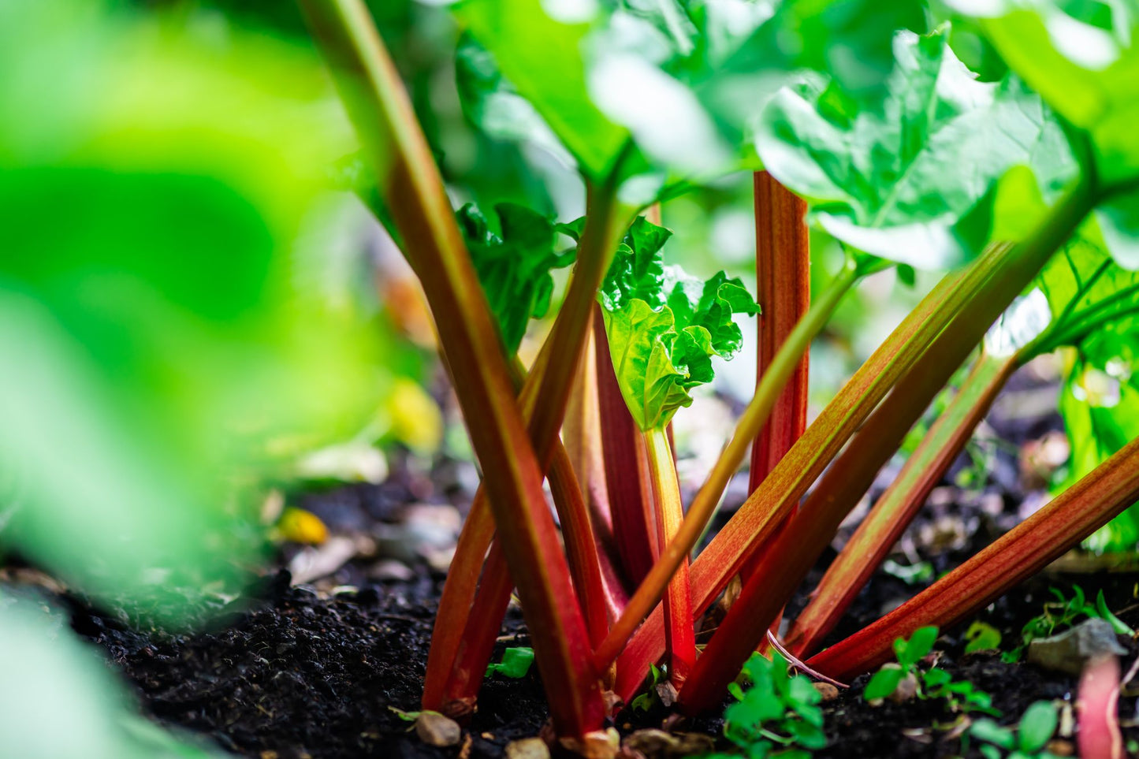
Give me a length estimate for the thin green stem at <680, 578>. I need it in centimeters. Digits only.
11.2
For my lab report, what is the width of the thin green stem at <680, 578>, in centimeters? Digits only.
1.2
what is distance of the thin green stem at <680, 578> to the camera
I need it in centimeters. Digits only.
51.0
